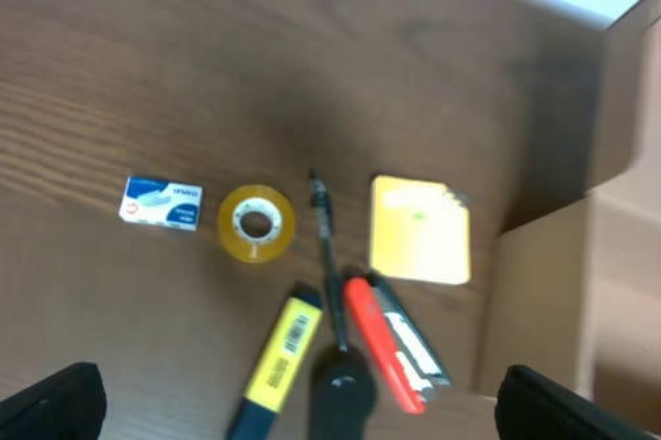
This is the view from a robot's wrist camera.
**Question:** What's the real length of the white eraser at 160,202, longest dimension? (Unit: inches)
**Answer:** 2.1in

